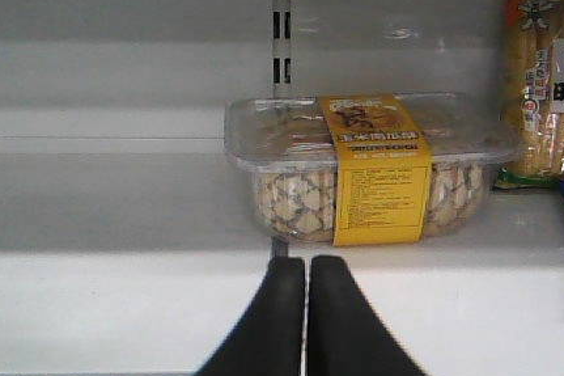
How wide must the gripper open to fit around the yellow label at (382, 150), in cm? 7 cm.
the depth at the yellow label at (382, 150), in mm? 499 mm.
